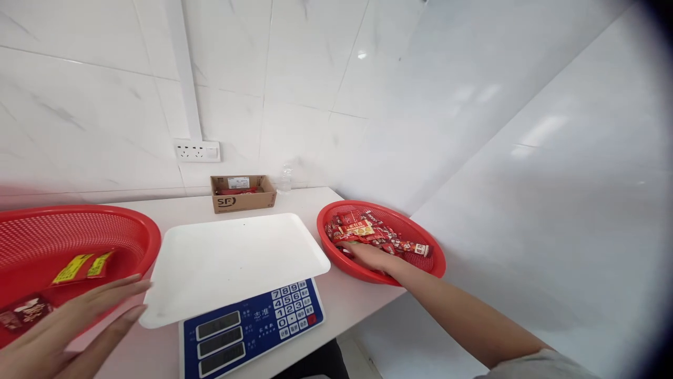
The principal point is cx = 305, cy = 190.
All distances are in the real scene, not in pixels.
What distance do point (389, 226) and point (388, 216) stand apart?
4.4 cm

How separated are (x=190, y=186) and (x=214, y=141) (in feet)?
0.78

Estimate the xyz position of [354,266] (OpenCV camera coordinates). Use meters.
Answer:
(0.107, 0.220, 0.361)

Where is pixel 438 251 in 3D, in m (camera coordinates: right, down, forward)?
(0.352, 0.216, 0.439)

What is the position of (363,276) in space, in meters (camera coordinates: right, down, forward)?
(0.128, 0.249, 0.362)

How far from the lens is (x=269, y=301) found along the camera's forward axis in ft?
0.97

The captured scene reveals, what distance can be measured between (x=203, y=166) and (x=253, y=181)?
0.620 ft

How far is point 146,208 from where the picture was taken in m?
0.93

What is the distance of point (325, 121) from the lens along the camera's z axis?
628mm

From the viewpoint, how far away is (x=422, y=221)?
1.698 feet

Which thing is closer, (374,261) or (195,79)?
(374,261)

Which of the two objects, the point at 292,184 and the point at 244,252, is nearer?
the point at 244,252

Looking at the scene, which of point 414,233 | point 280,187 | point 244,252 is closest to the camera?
point 244,252

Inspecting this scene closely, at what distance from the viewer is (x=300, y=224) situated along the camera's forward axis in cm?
44.1

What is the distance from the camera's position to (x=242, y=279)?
296mm

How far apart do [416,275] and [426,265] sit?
0.18m

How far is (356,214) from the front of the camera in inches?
21.83

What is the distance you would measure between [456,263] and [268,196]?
603 mm

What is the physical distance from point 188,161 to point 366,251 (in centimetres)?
61.2

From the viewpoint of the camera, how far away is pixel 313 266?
1.098 ft

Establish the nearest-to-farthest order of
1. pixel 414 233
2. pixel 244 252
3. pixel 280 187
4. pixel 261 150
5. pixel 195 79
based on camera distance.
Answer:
pixel 244 252 < pixel 195 79 < pixel 414 233 < pixel 261 150 < pixel 280 187

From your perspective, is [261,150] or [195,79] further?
[261,150]

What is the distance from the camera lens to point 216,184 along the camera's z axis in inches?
24.72
